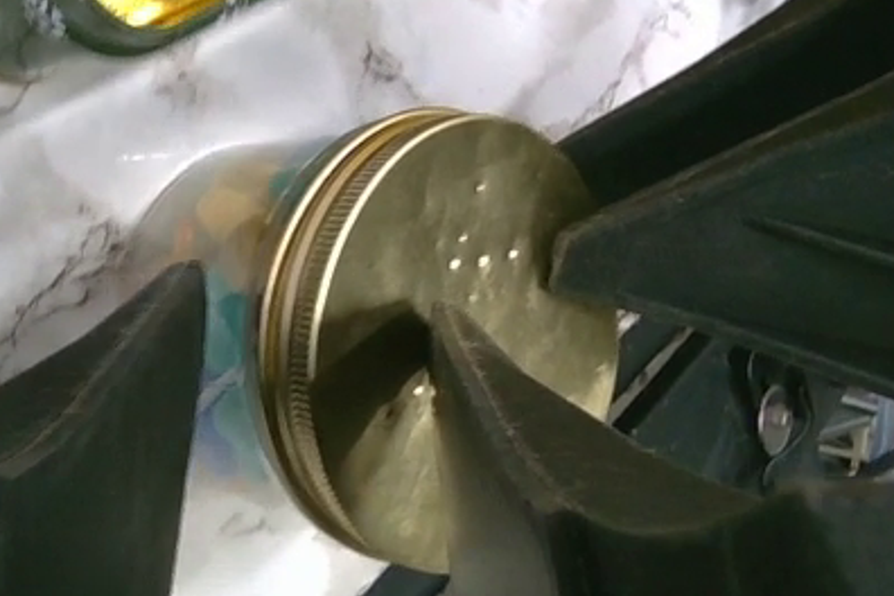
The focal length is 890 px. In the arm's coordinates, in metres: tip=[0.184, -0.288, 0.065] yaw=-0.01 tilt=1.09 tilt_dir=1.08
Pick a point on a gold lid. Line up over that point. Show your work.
Gold lid: at (443, 206)
Where the gripper would land: (309, 327)
Gap right in the image ≈ 0.017 m
Gap up in the image ≈ 0.020 m
Image right, in the arm's axes = (cos(yaw), sin(yaw)) = (cos(-0.01), sin(-0.01)) = (1.000, -0.010)
Image up, in the arm's axes = (-sin(yaw), cos(yaw)) = (0.010, 1.000)
Move = gap right * image right + gap up * image up = 0.017 * (1.000, -0.010) + 0.020 * (0.010, 1.000) = (0.017, 0.020) m
New position = tip + move = (0.184, -0.288) + (0.017, 0.020) = (0.201, -0.268) m
Length of the move = sqrt(0.017^2 + 0.020^2) = 0.026 m
Already lined up (within 0.02 m)? 0.026 >= 0.02, so no
